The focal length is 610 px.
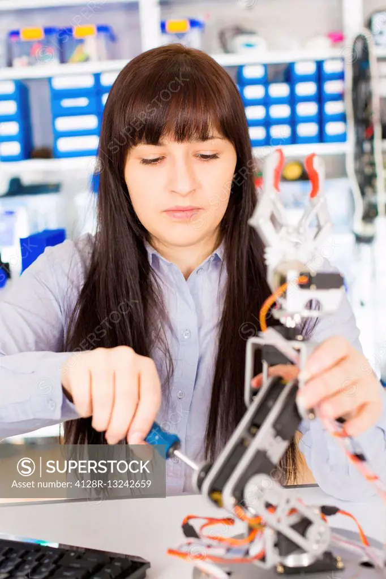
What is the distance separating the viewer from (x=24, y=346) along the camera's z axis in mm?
956

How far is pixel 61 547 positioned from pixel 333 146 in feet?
6.45

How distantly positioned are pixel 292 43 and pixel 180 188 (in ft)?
6.06

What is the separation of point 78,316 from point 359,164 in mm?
1584

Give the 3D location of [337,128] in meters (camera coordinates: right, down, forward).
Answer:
(0.53, -0.60, 2.25)

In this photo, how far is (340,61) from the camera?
221 cm

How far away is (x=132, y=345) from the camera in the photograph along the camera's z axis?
957mm

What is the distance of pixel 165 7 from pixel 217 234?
1683 mm

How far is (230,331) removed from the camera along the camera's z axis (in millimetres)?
965

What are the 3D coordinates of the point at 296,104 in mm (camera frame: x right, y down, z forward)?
(376, -674, 2217)

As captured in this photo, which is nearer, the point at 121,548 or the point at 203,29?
the point at 121,548

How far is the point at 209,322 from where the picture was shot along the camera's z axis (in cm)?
103

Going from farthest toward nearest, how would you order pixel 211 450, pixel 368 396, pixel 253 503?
pixel 211 450, pixel 368 396, pixel 253 503

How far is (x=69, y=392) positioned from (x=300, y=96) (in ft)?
6.02

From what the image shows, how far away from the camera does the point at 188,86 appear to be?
0.87 m

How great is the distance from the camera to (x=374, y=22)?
2.29 m

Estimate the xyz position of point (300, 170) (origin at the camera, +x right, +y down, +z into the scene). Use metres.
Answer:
(0.41, -0.46, 2.34)

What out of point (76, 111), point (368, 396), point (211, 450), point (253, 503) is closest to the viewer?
point (253, 503)

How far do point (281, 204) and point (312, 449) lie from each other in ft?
1.47

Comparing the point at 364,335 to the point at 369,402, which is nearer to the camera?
the point at 369,402

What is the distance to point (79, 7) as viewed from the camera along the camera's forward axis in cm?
241

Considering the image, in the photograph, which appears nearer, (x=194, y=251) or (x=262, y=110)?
(x=194, y=251)

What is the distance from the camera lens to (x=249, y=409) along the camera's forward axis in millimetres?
486
